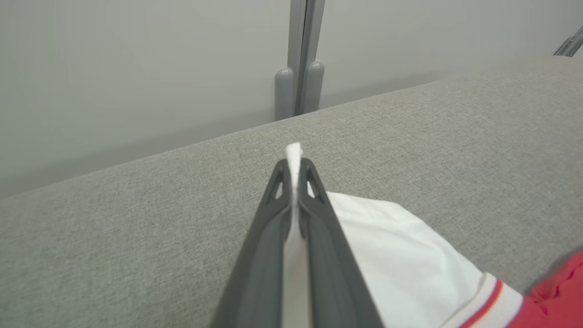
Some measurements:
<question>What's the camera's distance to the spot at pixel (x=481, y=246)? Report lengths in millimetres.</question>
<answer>149mm</answer>
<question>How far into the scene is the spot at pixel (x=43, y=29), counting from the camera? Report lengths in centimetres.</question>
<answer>28.8cm</answer>
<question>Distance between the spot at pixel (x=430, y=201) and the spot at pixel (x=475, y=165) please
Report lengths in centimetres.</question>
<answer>6.1cm</answer>
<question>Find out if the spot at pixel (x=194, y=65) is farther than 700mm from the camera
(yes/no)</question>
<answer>No</answer>
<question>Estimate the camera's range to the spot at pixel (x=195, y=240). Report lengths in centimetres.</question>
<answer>15.1cm</answer>
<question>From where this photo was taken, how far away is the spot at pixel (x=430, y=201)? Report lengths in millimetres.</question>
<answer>168mm</answer>
